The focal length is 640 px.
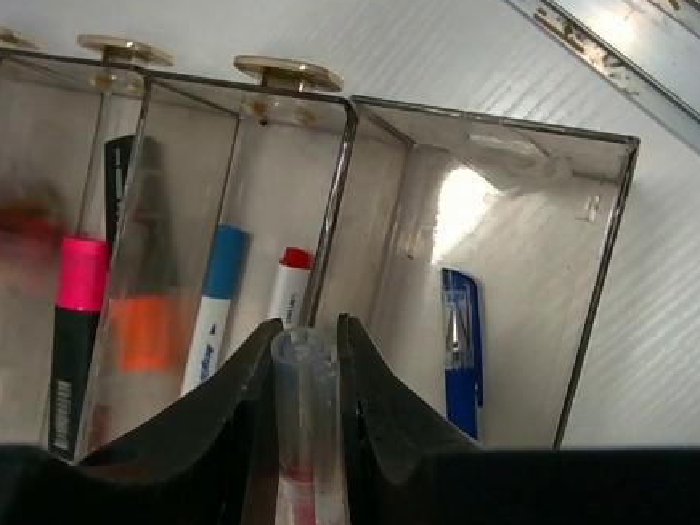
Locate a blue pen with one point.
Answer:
[459, 344]

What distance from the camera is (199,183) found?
27.4cm

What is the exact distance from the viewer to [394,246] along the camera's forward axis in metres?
0.247

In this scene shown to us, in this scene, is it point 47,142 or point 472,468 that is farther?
point 47,142

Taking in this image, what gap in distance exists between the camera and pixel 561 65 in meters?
0.231

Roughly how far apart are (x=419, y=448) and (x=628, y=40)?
201 millimetres

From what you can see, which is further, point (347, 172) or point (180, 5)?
point (180, 5)

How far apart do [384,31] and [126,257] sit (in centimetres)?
14.0

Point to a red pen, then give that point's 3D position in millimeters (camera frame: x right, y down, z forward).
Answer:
(305, 415), at (-9, 30, 125)

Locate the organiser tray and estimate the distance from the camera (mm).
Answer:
[609, 264], 221 mm

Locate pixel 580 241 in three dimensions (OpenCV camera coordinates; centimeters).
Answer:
(8.0, -0.7, 22.3)

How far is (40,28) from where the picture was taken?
1.079ft

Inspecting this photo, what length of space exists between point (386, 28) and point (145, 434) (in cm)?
21.3

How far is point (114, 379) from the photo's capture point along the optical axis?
282 millimetres

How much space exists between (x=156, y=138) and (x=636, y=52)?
0.580 feet

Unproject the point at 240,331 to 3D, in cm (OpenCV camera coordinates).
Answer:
(-4.7, 3.0, 27.4)

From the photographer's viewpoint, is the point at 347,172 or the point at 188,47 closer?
the point at 347,172

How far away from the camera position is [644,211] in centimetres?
21.9

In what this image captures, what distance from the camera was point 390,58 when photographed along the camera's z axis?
255 millimetres

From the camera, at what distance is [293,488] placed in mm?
133
